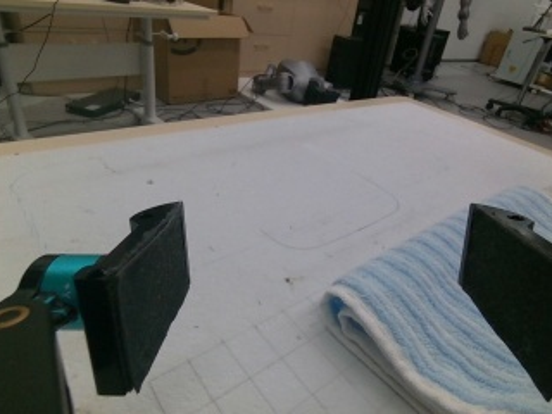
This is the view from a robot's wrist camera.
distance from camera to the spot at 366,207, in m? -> 0.330 meters
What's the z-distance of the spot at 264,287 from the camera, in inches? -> 9.1 inches
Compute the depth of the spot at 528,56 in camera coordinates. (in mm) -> 3673 millimeters
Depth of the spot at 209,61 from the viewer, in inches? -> 93.2 inches
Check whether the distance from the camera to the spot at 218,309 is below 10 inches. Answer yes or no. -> Yes
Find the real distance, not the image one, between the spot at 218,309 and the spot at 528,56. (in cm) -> 460.2 centimeters
